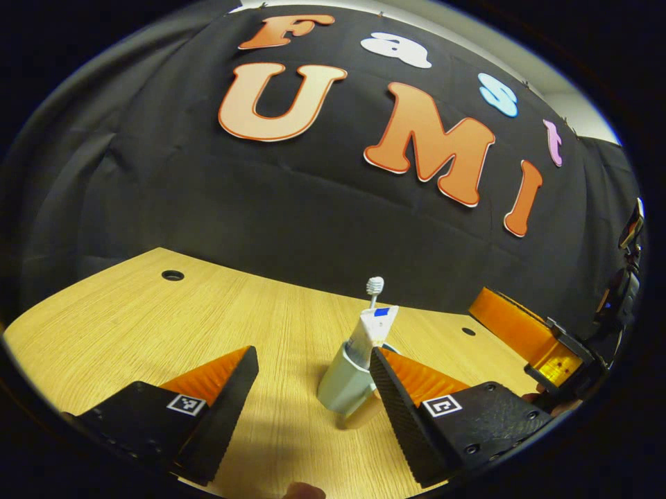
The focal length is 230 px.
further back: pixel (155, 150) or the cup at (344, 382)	pixel (155, 150)
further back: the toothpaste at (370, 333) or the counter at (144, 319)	the counter
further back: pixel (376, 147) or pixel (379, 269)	pixel (379, 269)
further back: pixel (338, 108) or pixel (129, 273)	pixel (338, 108)
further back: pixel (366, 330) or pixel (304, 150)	pixel (304, 150)
